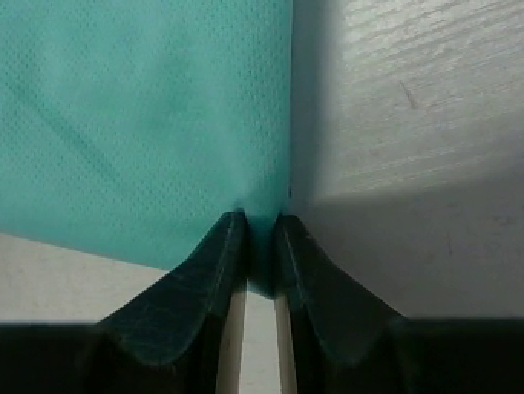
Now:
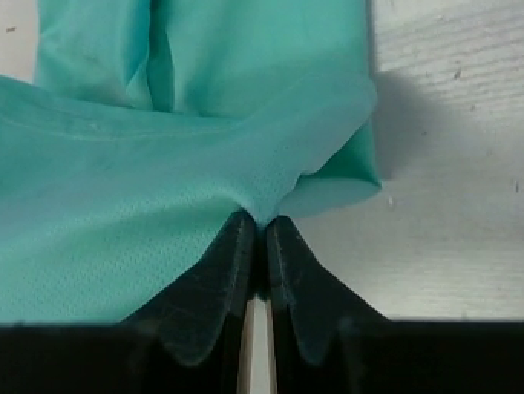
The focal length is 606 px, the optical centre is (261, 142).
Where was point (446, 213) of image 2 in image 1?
hidden
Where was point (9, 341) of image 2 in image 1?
on the gripper
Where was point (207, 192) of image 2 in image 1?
moved
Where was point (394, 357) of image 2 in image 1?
on the gripper
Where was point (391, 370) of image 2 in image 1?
on the gripper
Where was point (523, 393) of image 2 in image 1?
on the gripper
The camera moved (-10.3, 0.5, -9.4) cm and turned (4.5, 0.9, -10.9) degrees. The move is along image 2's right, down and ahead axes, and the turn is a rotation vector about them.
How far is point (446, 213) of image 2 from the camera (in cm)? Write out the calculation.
Match in image 1: hidden, so can't triangulate
Depth by eye ≈ 25.7 cm
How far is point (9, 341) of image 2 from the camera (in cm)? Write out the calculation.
Match in image 1: it moves with the camera, so can't triangulate
Depth by eye ≈ 3.3 cm
